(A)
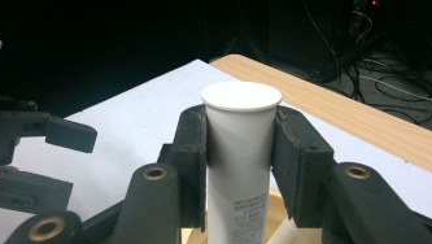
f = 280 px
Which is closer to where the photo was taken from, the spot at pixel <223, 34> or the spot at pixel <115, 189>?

the spot at pixel <115, 189>

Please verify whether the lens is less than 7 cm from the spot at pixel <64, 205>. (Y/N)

N

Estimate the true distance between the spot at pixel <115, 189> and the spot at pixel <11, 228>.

11.2 cm

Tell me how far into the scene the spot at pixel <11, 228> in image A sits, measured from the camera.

30.0 cm

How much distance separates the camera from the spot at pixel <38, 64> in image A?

95.2 cm

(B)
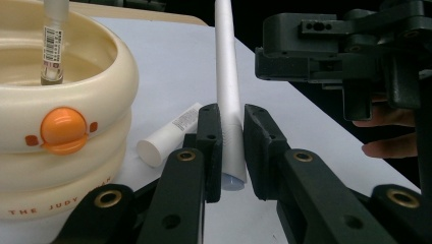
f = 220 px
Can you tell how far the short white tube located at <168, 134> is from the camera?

19.5 cm

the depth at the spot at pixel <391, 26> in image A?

155.9 cm

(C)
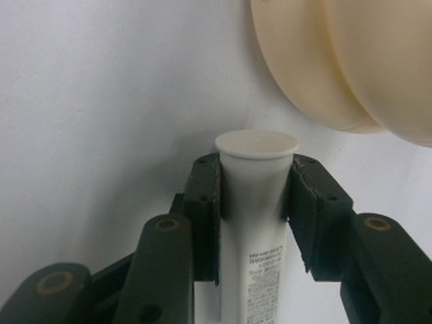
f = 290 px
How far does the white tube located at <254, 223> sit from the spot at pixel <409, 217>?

14.6 cm

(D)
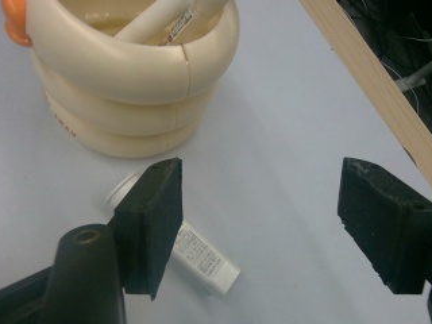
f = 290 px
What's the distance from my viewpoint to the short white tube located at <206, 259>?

17.2 cm

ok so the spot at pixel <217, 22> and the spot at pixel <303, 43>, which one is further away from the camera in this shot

the spot at pixel <303, 43>

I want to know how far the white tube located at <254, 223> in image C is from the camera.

8.4 cm

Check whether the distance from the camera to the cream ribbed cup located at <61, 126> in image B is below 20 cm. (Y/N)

Y

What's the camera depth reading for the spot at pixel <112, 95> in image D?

13.0 cm

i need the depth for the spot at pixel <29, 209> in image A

16.8 cm

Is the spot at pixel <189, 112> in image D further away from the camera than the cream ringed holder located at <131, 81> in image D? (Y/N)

Y

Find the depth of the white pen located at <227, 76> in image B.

10.8 cm

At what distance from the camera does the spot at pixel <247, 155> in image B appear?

9.2 cm

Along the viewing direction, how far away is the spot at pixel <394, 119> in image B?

17.0 cm

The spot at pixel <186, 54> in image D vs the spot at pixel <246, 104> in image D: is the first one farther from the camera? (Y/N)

N

